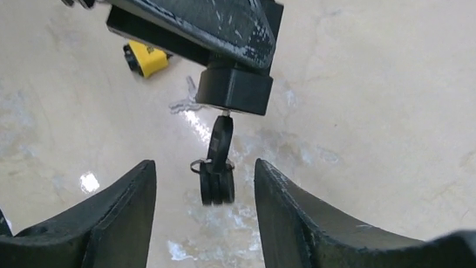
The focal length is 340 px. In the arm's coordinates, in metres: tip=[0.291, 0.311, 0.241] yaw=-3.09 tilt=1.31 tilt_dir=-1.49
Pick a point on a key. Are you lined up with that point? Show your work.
Key: pixel (219, 164)
Going straight down, the gripper lands at: (208, 178)
Offset right in the picture: about 0.005 m
Offset up in the picture: about 0.005 m
Picture right, in the arm's axes = (cos(yaw), sin(yaw)) = (cos(-3.09), sin(-3.09)) = (-0.999, -0.052)
Picture up, in the arm's axes = (-sin(yaw), cos(yaw)) = (0.052, -0.999)
Move = offset right * picture right + offset up * picture up = 0.005 * (-0.999, -0.052) + 0.005 * (0.052, -0.999) = (-0.005, -0.005) m
New position = tip + move = (0.291, 0.311) + (-0.005, -0.005) = (0.286, 0.306) m
Length of the move = sqrt((-0.005)^2 + (-0.005)^2) = 0.007 m
Lined up (within 0.02 m)? 0.007 < 0.02, so yes
